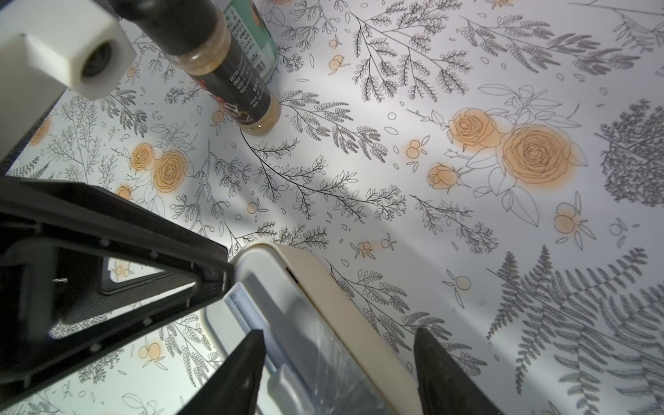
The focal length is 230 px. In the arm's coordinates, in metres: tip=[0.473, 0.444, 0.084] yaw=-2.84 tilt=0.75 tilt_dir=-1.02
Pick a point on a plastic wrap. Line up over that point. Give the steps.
Plastic wrap: pixel (328, 365)
Spot straight below the gripper: (338, 339)
Error right in the image ≈ -0.004 m
Error up in the image ≈ -0.009 m
Image right, in the arm's axes = (cos(yaw), sin(yaw)) = (cos(-2.84), sin(-2.84)) = (-0.955, -0.297)
Image up, in the arm's axes = (-sin(yaw), cos(yaw)) = (0.297, -0.955)
Move = error right × image right + error up × image up = -0.004 × (-0.955, -0.297) + (-0.009) × (0.297, -0.955) = (0.001, 0.010) m
Target = tip + move = (0.473, 0.444) + (0.001, 0.010) = (0.474, 0.454) m
Distance to move = √(0.001² + 0.010²) = 0.010 m
Lined up before moving (within 0.02 m)? 0.010 < 0.02, so yes
